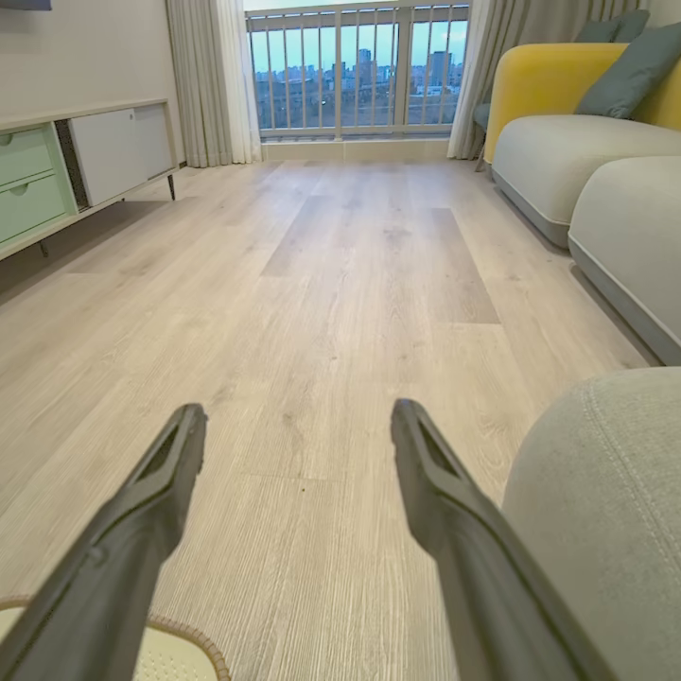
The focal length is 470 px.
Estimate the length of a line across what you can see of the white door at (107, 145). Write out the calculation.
True size ≈ 32.5 cm
Edges: (101, 114), (117, 194)
Size in pixels = √((117 − 101)² + (194 − 114)²) = 82 px
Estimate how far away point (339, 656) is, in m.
0.570
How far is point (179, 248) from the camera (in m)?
1.972
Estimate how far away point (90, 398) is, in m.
1.065
